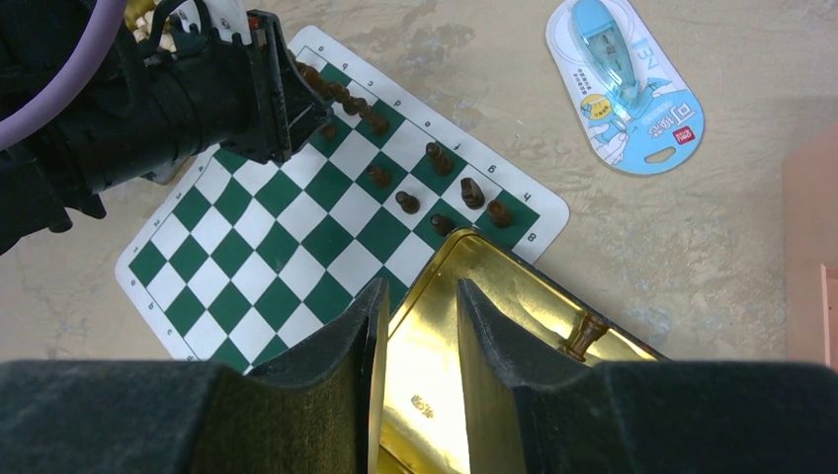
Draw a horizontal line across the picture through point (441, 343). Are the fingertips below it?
No.

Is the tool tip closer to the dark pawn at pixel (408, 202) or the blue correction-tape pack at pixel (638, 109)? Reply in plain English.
My pick is the dark pawn.

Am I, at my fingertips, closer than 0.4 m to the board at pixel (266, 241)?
yes

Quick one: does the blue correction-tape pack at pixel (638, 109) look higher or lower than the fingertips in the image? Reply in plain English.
The blue correction-tape pack at pixel (638, 109) is higher in the image.

